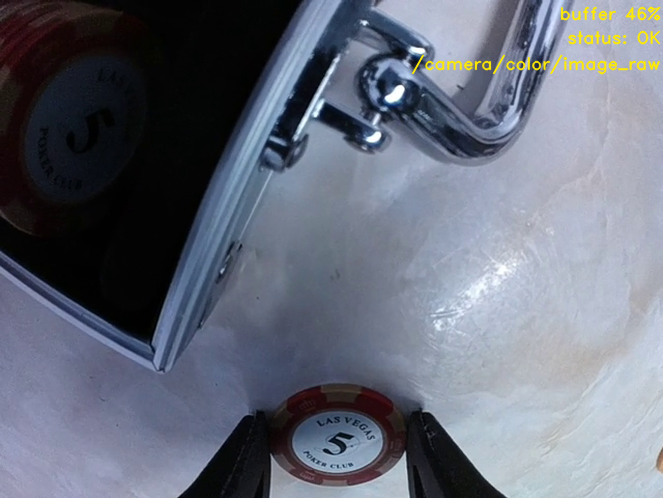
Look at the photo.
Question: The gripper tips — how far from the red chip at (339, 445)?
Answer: 4 mm.

